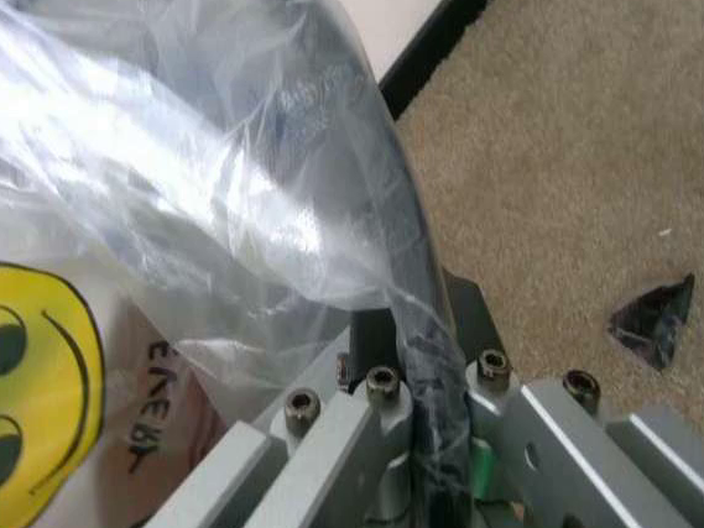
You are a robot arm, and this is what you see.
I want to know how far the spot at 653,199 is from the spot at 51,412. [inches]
16.4 in

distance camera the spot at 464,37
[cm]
49.7 cm

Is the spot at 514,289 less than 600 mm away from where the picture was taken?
yes

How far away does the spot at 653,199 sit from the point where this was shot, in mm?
328 mm

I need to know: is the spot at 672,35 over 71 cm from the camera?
no

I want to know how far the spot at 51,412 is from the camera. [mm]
158 mm

